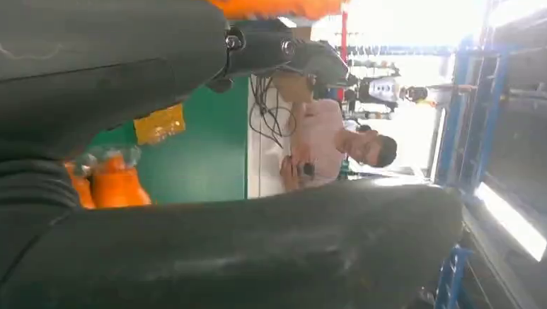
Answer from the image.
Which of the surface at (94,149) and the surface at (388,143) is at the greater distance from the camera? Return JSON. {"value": "surface at (388,143)"}
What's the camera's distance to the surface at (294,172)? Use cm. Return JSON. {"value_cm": 143.0}
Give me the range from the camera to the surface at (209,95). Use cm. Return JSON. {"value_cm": 68.6}
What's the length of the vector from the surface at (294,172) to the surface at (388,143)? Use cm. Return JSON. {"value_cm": 49.1}
